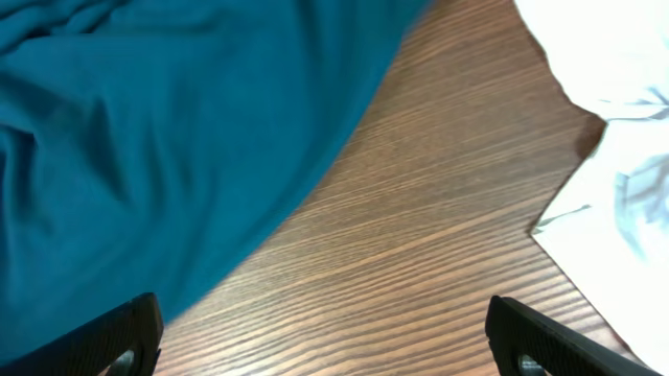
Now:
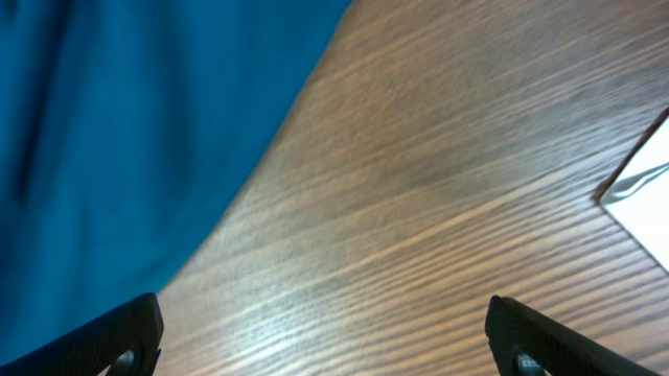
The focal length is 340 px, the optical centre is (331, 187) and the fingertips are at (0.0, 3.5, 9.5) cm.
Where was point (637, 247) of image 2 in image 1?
[559, 272]
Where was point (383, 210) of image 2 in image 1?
[379, 224]
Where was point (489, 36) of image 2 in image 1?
[457, 116]
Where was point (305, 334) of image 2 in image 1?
[310, 320]
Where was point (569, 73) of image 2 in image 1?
[506, 145]
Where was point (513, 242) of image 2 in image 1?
[471, 259]
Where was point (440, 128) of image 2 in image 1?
[423, 171]
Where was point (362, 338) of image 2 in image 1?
[353, 328]
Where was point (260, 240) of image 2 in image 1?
[288, 238]
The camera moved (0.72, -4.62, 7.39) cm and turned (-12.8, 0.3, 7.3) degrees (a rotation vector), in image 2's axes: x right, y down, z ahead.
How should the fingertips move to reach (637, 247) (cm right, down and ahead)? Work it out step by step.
Match in image 1: (559, 272)
Lens distortion: small
Corrected for the turn = (559, 272) rotated by (12.8, -0.3, -7.3) degrees = (556, 166)
Shift in x = 556 − 637 = -81 px
Pixels from centre = 556 − 331 = 225 px
Depth = (focal length × move right − pixels from centre × move ahead) / shift = (340 × 0.72 − 225 × 7.39) / (-81) = (244.8 − 1662.75) / (-81) = -1417.95 / (-81) = 17.5 cm
Right of the camera ≈ 15.9 cm
Down from the camera ≈ 3.1 cm
From the fingertips = (right, down, depth) − fingertips = (15.9, 3.1, 17.5) − (0.0, 3.5, 9.5) = (15.9, -0.4, 8.0) cm
If I closed now, would that point be between the fingertips? no
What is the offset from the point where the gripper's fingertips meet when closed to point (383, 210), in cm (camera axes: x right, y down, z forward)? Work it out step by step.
Match in image 1: (379, 224)
Lens distortion: small
Corrected for the turn = (379, 224) rotated by (12.8, -0.3, -7.3) degrees = (377, 142)
Shift in y = 142 − 210 = -68 px
Pixels from centre = 142 − 187 = -45 px
Depth = (focal length × move down − pixels from centre × move ahead) / shift = (340 × (-4.62) − (-45) × 7.39) / (-68) = (-1570.8 − (-332.55)) / (-68) = -1238.25 / (-68) = 18.2 cm
Right of the camera = (x − centre x) × depth / focal length = (383 − 331) × 18.2 / 340 = 2.8 cm
Down from the camera = (y − centre y) × depth / focal length = (210 − 187) × 18.2 / 340 = 1.2 cm
From the fingertips = (right, down, depth) − fingertips = (2.8, 1.2, 18.2) − (0.0, 3.5, 9.5) = (2.8, -2.3, 8.7) cm
If I closed now, would that point be between the fingertips? no
